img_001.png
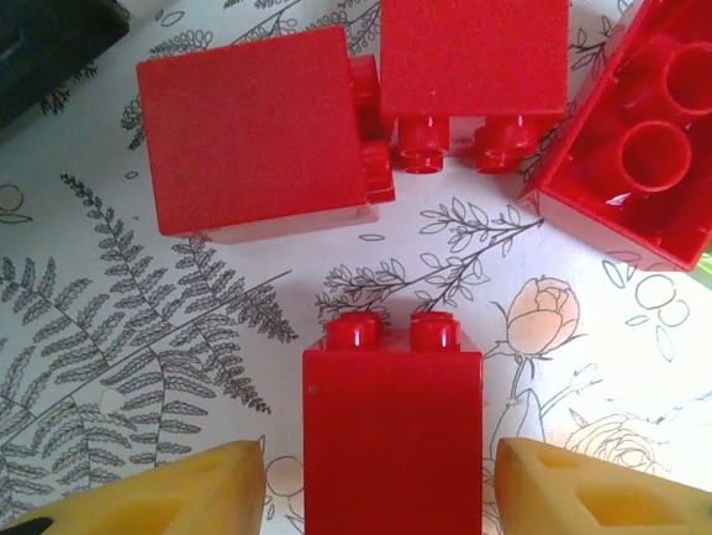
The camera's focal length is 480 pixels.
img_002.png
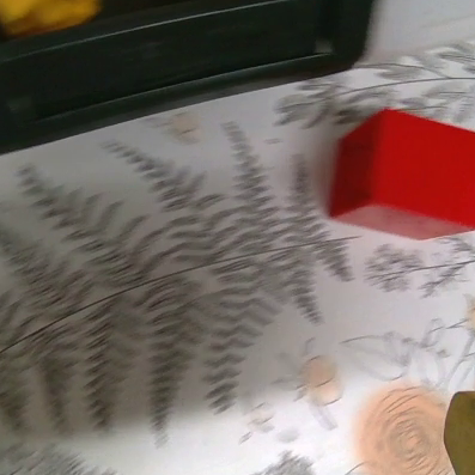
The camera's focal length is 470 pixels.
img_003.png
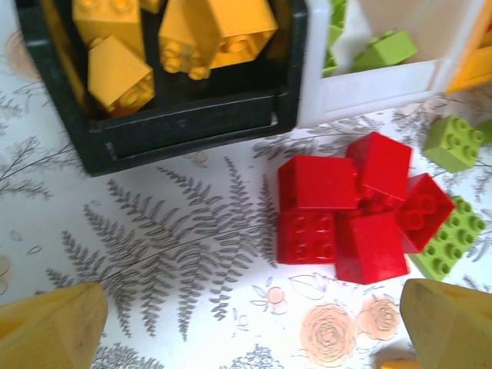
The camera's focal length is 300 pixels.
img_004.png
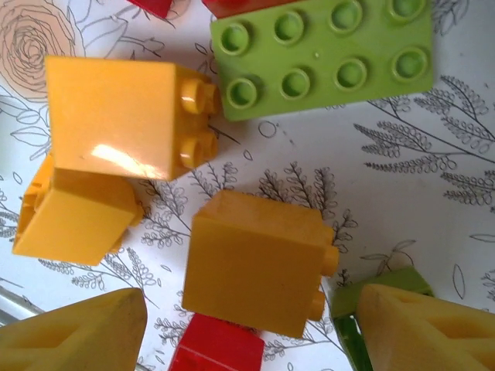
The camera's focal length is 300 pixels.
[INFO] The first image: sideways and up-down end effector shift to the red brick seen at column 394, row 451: 0.1in right / 0.4in up
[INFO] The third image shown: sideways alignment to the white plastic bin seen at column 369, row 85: 2.9in right
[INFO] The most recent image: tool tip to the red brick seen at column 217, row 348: 1.3in
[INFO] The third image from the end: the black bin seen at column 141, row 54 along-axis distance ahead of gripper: 2.6in
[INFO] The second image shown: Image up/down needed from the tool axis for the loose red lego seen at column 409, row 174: up
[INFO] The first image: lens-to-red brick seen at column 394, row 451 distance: 3.3in
